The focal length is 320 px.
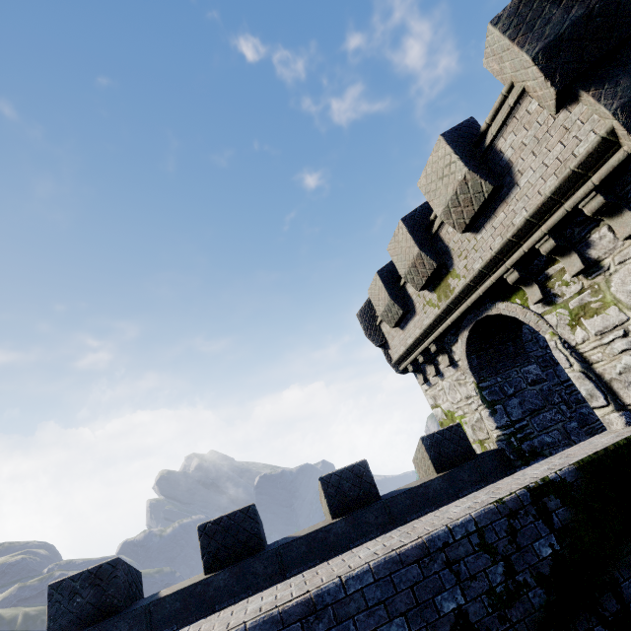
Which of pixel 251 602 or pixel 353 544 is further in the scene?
pixel 353 544

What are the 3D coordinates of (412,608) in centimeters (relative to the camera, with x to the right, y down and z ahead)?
(112, 338, 364)

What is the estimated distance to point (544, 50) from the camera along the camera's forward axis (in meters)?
4.71

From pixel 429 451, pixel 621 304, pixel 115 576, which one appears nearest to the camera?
pixel 621 304

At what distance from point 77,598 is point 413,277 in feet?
35.6

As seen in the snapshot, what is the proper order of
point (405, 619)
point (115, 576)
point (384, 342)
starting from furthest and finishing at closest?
point (384, 342), point (115, 576), point (405, 619)

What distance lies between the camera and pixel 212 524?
7.31m

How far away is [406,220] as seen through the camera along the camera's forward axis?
9117 mm

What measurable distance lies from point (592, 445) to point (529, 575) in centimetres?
260

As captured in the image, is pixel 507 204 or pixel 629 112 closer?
pixel 629 112

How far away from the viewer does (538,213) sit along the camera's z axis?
229 inches

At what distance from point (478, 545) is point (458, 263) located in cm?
609

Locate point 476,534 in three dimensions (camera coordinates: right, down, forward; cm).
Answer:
(207, 282, 405)

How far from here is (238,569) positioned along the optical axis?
22.2 ft

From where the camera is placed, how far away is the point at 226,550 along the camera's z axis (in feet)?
23.3

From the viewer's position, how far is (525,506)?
4277 millimetres

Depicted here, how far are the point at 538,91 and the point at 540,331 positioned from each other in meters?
4.52

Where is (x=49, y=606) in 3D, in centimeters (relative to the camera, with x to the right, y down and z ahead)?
(-537, 589, 638)

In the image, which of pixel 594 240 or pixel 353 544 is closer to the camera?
pixel 594 240

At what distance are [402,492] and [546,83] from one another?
8.55m

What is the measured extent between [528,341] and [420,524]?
10080 millimetres

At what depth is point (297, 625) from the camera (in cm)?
346

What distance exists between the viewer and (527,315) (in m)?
7.00
